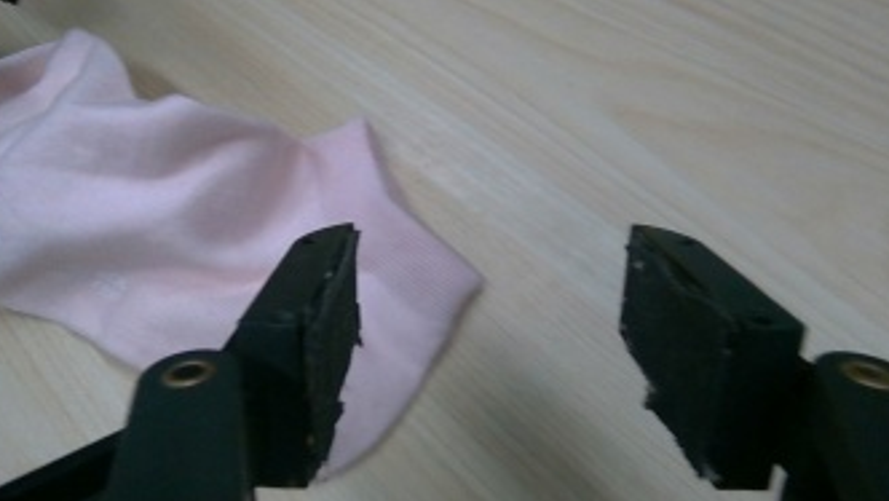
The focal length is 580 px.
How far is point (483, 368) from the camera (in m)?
0.14
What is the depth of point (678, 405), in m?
0.08
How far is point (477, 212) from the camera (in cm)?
16.2
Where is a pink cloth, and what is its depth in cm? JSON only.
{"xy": [132, 204], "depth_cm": 15.7}
